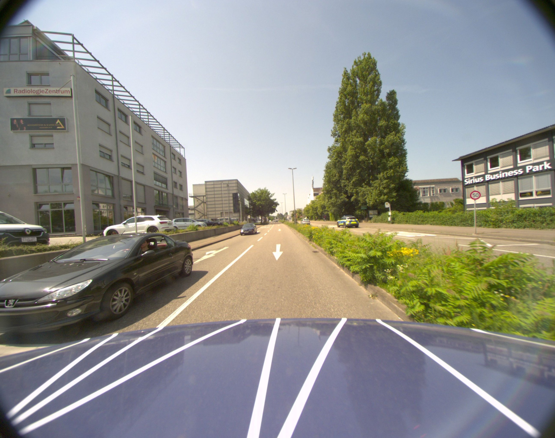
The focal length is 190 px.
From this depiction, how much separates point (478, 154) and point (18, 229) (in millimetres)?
44806

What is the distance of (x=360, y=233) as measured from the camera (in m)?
18.4

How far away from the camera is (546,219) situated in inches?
481

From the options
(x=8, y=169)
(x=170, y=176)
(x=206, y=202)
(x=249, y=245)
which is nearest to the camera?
(x=249, y=245)

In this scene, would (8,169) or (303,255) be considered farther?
(8,169)

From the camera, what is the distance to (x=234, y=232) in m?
28.4

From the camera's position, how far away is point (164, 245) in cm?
506

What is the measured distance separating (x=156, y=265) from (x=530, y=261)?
11163mm

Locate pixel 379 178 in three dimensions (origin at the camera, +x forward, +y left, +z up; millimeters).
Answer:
(33771, -17507, 7443)

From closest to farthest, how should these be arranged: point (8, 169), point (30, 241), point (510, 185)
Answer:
point (30, 241)
point (8, 169)
point (510, 185)

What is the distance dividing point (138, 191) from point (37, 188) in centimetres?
951

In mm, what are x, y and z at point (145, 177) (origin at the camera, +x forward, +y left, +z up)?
(28549, 19492, 6405)

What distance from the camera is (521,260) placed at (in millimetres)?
6529

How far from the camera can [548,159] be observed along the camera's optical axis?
2111cm

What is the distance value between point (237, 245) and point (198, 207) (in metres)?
61.2

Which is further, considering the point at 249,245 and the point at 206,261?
the point at 249,245

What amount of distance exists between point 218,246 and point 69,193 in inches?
640

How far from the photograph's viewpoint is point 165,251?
508 cm

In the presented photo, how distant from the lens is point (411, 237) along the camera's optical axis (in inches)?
545

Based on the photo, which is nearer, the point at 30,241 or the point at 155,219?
the point at 30,241

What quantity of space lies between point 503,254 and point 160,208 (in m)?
38.1

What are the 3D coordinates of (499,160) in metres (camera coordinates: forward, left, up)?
(25.73, -29.14, 8.05)

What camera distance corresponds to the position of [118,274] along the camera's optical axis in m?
3.32
